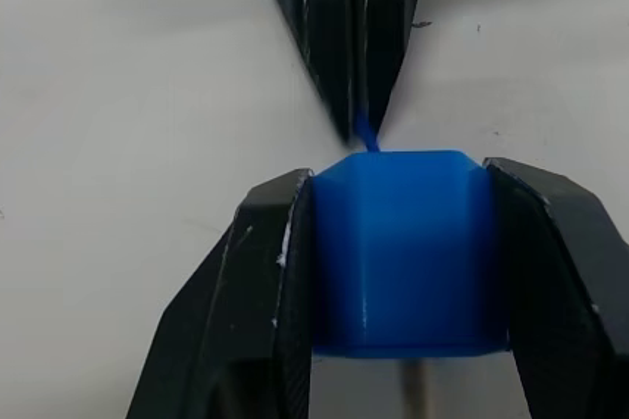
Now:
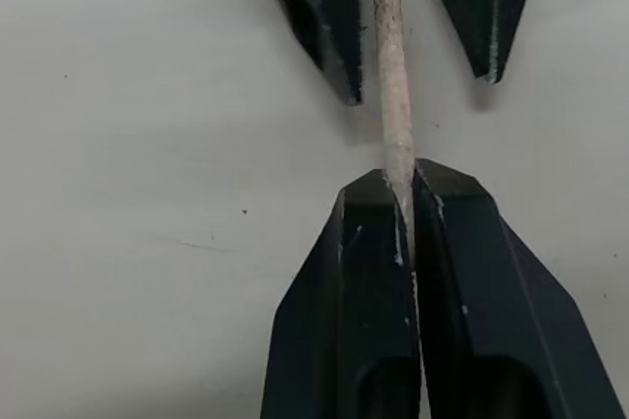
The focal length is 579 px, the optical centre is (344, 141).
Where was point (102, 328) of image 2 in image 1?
[138, 310]
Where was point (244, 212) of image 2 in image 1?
hidden
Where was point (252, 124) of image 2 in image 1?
[301, 118]
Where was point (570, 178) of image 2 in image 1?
out of view
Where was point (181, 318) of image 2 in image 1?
hidden
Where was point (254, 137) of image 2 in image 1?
[303, 132]
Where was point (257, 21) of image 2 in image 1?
hidden
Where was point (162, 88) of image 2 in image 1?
[216, 74]
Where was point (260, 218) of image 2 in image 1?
hidden
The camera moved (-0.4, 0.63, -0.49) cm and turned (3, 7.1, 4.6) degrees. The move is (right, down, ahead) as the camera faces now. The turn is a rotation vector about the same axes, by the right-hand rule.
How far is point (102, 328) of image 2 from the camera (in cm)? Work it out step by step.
Same point in image 1: (138, 310)
Lens distortion: small
With the camera's turn undone = (138, 310) rotated by (-3, -7.1, -4.6) degrees = (65, 374)
Disparity in y = 374 - 328 = 46 px
Pixels from centre = 374 - 141 = 233 px
Depth = (focal length * move down - pixels from centre * move ahead) / disparity = (579 * 0.63 - 233 * (-0.49)) / 46 = (364.77 - (-114.17)) / 46 = 478.94 / 46 = 10.4 cm
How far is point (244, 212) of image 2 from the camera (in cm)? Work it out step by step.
Same point in image 1: hidden, so can't triangulate
Estimated depth ≈ 11.5 cm
